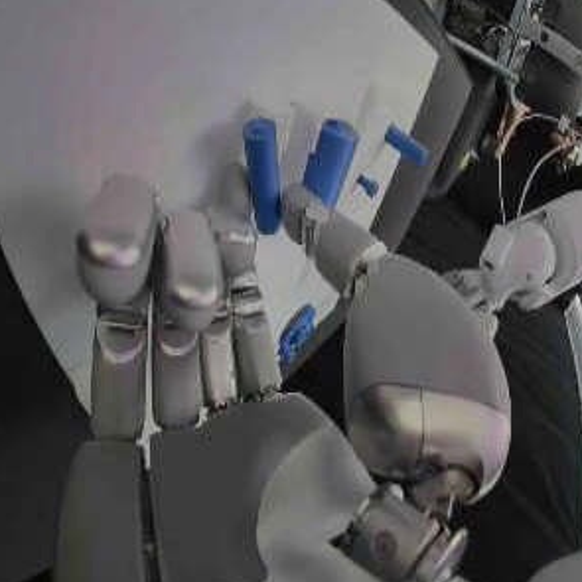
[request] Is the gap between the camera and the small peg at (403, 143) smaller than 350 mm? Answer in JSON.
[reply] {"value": true}
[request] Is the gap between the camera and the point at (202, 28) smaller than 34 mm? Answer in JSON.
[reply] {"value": false}
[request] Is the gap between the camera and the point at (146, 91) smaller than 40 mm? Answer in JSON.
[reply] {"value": false}
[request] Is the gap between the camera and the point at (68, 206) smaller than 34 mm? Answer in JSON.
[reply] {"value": false}
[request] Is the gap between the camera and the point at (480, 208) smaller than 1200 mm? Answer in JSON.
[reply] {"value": false}
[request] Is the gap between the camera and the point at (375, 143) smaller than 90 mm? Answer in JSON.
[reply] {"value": false}
